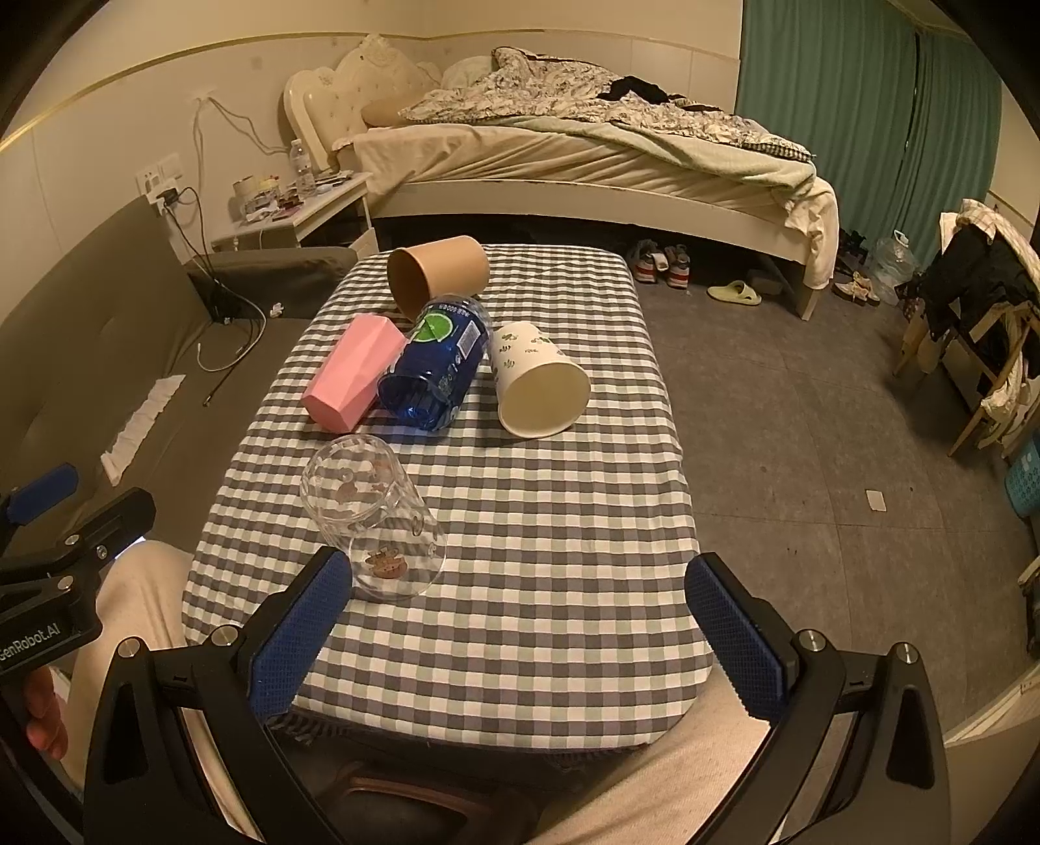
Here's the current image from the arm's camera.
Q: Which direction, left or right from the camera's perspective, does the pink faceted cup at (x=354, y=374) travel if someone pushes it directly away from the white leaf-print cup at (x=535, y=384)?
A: left
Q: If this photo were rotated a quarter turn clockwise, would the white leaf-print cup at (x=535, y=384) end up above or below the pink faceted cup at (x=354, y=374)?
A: below
